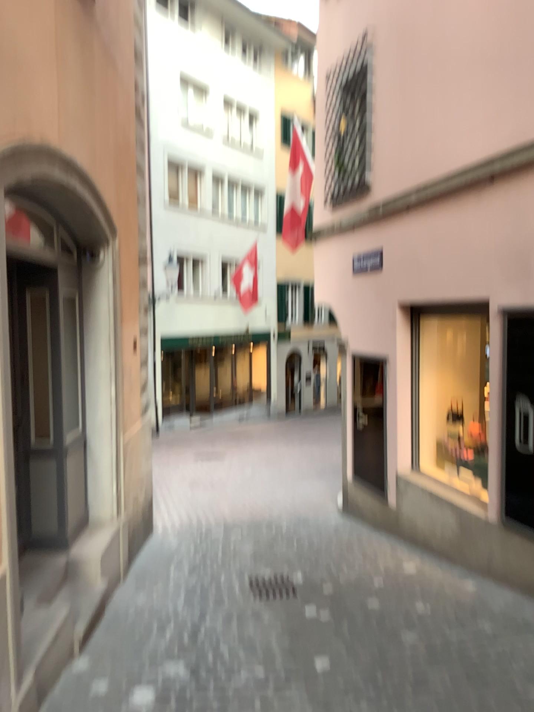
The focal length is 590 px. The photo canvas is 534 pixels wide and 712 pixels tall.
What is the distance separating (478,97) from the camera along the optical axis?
450cm

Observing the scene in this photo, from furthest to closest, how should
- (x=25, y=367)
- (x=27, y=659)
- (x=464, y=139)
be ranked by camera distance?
1. (x=464, y=139)
2. (x=25, y=367)
3. (x=27, y=659)

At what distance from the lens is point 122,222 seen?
494 cm

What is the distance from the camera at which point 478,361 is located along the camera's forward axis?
4.75 metres

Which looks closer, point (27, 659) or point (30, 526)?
point (27, 659)

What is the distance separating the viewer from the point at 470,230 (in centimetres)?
469

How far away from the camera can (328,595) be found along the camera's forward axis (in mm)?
4688

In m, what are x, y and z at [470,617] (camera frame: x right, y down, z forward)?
(1.41, 1.84, 4.12)

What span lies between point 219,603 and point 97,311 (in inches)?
99.9

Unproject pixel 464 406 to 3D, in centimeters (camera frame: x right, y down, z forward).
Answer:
(162, 43, 488)

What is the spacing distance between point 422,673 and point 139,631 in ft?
6.11

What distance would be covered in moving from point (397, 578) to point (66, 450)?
290cm

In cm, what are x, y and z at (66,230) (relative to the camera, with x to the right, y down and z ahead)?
(-148, -91, 435)

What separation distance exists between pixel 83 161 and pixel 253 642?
3.41 meters

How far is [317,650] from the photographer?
370 centimetres

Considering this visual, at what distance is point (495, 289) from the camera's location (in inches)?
179

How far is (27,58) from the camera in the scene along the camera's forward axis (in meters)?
2.92

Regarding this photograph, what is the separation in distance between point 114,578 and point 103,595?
0.28 m

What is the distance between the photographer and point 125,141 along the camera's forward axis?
195 inches

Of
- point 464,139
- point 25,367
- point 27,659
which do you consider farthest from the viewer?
point 464,139

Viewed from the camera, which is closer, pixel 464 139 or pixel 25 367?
pixel 25 367

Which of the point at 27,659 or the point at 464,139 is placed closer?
the point at 27,659

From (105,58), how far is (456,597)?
487cm
